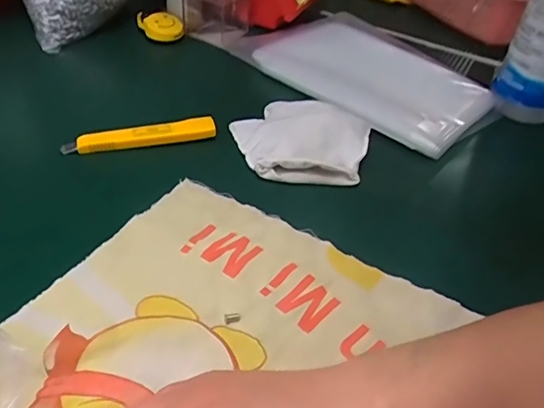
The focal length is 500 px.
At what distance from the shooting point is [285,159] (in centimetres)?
40.5

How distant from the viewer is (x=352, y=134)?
424 millimetres

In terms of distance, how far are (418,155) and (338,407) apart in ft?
0.926

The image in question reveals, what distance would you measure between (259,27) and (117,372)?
1.551ft

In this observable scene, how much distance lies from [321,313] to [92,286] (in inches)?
5.72

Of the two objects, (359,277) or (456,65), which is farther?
(456,65)

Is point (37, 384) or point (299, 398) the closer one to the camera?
point (299, 398)

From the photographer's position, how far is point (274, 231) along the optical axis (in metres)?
0.360

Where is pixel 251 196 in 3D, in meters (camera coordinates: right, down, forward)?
(-0.019, -0.007, 0.462)

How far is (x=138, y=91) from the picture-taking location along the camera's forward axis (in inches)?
24.39

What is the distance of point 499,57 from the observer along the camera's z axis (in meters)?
0.563

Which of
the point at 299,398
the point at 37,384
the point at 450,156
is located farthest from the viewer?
the point at 450,156

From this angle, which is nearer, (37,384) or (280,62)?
(37,384)

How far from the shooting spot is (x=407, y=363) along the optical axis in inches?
8.81

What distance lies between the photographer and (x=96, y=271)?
1.057 feet

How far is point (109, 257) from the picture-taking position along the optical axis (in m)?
0.332

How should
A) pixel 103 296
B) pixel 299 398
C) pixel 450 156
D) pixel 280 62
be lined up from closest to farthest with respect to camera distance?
1. pixel 299 398
2. pixel 103 296
3. pixel 450 156
4. pixel 280 62

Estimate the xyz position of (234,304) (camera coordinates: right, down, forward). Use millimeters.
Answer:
(-24, 63, 312)

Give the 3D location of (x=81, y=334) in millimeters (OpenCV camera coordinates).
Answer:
(-110, 75, 286)

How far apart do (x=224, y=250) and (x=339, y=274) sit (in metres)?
0.079

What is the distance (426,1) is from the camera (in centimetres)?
72.0

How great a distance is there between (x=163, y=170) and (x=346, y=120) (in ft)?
0.599

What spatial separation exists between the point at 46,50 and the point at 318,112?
0.308 meters
